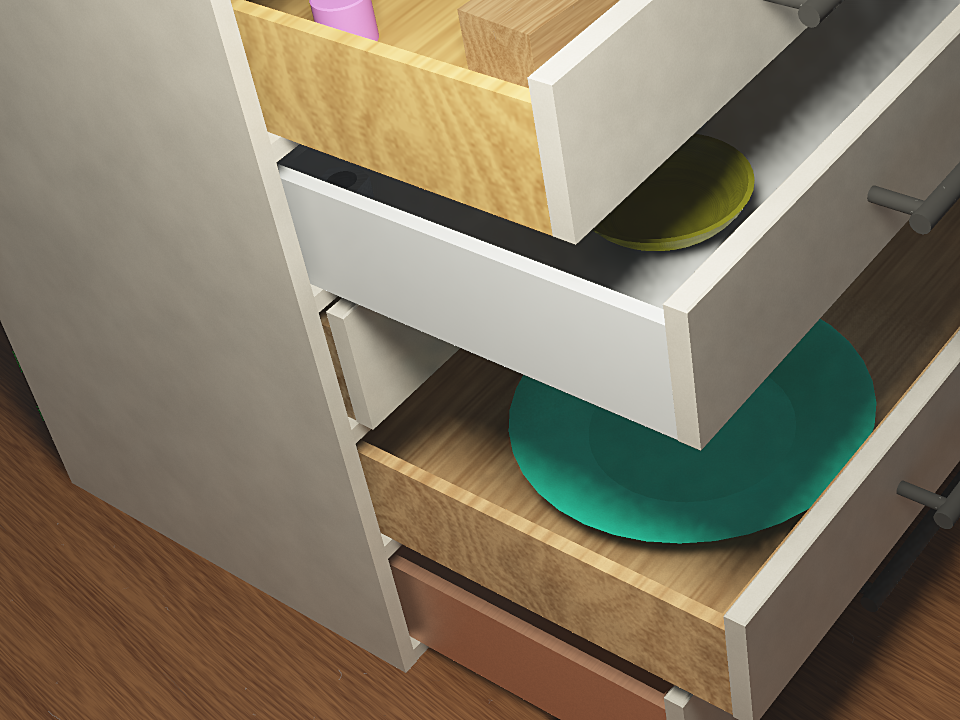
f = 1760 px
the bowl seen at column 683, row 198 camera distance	88.6 cm
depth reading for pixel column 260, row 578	112.6 cm
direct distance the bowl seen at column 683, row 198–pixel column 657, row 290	6.7 cm
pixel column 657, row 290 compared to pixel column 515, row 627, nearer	pixel column 657, row 290
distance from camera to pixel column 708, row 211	87.5 cm
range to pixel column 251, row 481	104.3 cm
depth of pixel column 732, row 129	93.0 cm
